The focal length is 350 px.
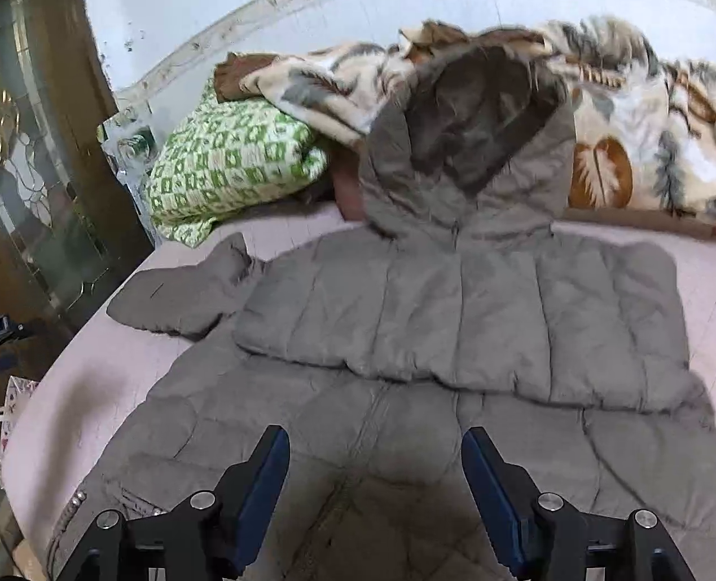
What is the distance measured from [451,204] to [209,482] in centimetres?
44.1

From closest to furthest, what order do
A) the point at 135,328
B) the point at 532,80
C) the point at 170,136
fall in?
the point at 532,80
the point at 135,328
the point at 170,136

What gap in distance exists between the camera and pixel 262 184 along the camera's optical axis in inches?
22.76

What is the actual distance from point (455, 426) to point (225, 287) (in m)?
0.315

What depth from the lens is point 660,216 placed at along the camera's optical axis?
1.187 ft

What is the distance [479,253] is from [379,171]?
0.168 m

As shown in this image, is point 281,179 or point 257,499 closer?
point 257,499

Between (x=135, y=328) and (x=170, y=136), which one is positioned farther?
(x=170, y=136)

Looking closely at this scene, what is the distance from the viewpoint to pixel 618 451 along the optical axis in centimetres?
15.4

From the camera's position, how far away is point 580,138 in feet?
1.300

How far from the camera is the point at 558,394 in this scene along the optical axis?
0.649 feet

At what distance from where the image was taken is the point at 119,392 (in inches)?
14.72

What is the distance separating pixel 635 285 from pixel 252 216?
68.7 cm

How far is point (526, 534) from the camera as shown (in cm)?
5.3

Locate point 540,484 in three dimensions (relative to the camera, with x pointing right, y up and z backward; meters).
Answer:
(0.104, -0.107, -0.153)

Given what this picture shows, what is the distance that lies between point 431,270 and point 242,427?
22.4 centimetres

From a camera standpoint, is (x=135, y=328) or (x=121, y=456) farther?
(x=135, y=328)

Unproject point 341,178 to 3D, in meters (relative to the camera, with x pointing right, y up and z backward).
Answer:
(-0.031, 0.208, -0.621)

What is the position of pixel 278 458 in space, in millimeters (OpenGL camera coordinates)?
(-25, -50, -93)

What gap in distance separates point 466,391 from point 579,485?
0.349ft

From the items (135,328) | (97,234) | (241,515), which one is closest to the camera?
(241,515)

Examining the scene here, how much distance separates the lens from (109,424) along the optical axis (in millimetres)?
327

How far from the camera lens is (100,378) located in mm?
415
